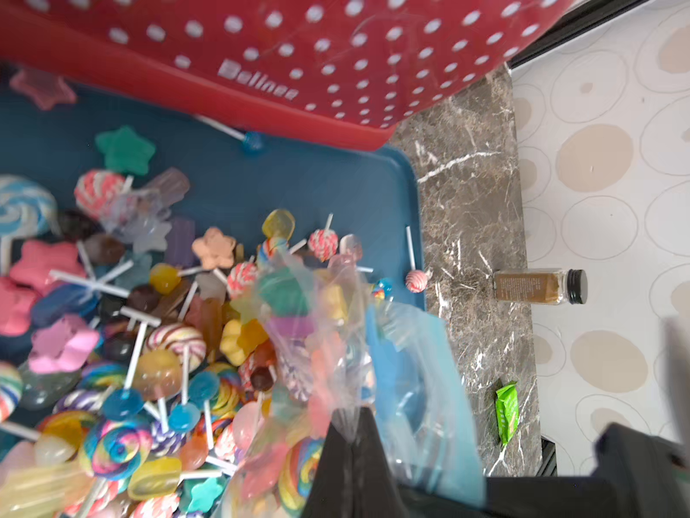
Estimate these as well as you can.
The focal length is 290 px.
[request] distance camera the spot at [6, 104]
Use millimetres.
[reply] Roughly 131 mm
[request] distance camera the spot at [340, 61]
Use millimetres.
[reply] Roughly 145 mm
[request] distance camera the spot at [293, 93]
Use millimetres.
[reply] Roughly 167 mm
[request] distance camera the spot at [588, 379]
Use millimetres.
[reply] Roughly 532 mm
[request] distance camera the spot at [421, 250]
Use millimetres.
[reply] Roughly 301 mm
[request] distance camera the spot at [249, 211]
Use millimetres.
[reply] Roughly 196 mm
